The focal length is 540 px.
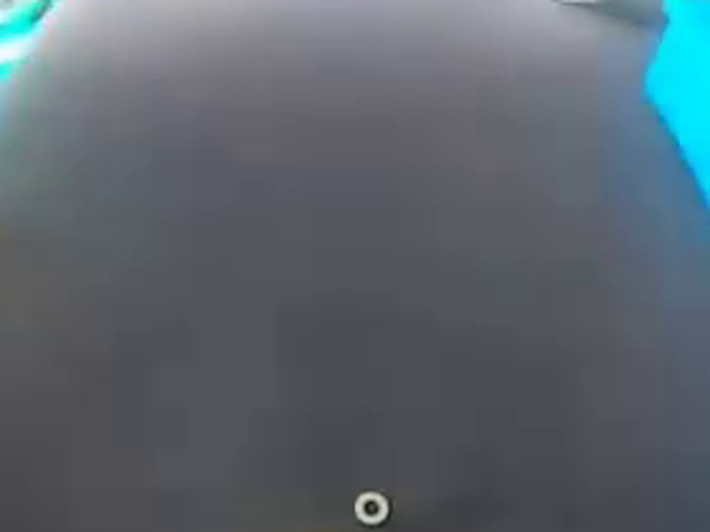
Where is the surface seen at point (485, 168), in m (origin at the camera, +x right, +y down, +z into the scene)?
(0.048, -0.037, 0.194)

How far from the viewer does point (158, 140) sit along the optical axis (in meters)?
0.20

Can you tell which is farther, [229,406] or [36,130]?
[36,130]

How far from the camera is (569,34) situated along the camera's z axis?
24.6 cm

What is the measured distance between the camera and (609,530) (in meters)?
0.12

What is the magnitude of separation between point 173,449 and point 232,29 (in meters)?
0.20

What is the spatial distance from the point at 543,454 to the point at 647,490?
35 millimetres

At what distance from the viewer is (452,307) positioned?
163 millimetres

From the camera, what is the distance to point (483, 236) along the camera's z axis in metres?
0.18

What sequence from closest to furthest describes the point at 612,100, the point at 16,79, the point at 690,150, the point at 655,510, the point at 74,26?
1. the point at 655,510
2. the point at 690,150
3. the point at 612,100
4. the point at 16,79
5. the point at 74,26

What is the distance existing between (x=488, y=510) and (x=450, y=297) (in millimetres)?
66

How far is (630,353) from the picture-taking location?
15.3 centimetres

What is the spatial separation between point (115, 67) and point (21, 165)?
0.222 ft

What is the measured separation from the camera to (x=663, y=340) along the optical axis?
0.15 meters

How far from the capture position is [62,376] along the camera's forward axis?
0.15 metres

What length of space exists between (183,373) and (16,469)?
67 millimetres

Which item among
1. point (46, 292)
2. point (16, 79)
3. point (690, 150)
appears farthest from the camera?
point (16, 79)

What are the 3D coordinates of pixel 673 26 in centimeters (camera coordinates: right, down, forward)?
(13.7, -11.1, 19.2)

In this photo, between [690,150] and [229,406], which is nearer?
[229,406]

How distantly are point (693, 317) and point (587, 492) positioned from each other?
7.6 centimetres

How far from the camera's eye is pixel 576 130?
207 mm

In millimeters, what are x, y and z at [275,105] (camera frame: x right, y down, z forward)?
(-34, -66, 213)

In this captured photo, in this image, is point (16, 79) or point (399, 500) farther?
point (16, 79)
